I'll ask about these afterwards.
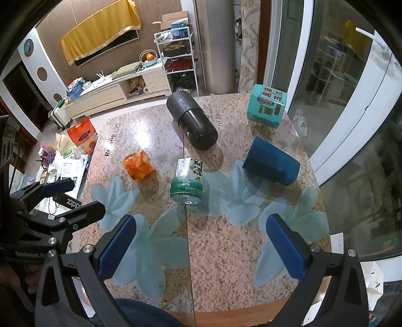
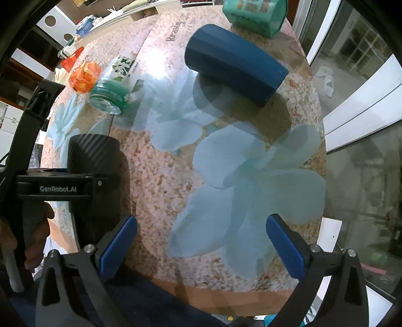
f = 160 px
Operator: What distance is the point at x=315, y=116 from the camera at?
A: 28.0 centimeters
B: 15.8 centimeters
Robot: B
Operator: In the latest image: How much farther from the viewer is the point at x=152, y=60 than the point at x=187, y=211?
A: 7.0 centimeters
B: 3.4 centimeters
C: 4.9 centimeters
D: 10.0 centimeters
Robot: B
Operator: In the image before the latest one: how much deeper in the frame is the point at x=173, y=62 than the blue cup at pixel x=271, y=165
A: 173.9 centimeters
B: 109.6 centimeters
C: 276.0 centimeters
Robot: B
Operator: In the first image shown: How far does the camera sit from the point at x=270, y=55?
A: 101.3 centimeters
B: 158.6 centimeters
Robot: A
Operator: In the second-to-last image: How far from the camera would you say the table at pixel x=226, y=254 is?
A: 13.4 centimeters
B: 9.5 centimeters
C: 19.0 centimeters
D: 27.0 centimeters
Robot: D
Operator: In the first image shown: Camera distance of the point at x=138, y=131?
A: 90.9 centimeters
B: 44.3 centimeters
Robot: B
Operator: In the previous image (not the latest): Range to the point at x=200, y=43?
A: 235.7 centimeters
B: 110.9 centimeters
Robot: B
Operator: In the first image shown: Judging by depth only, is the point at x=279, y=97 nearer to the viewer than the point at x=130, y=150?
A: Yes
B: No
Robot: A
